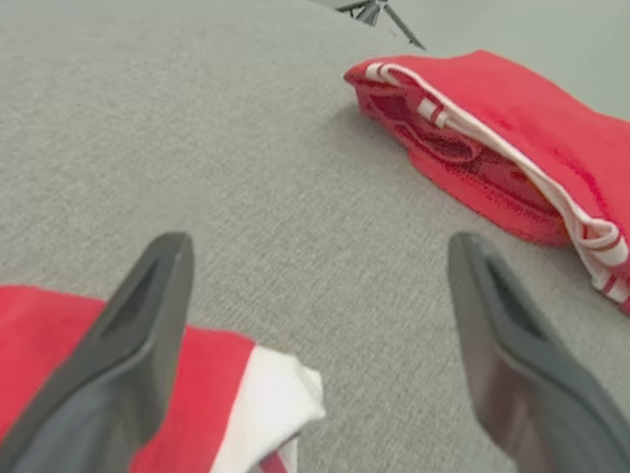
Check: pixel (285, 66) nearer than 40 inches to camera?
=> yep
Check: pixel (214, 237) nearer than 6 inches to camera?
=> nope
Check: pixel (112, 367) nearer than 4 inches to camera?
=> yep
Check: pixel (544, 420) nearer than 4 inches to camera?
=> yep
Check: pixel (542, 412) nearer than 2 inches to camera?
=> nope
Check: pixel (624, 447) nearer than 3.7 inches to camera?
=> yep
